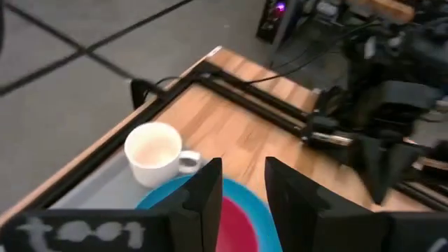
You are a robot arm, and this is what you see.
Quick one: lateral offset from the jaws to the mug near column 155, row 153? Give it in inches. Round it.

It comes to 5 inches left.

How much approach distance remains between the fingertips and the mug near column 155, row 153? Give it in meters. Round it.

Roughly 0.22 meters ahead of the tips.

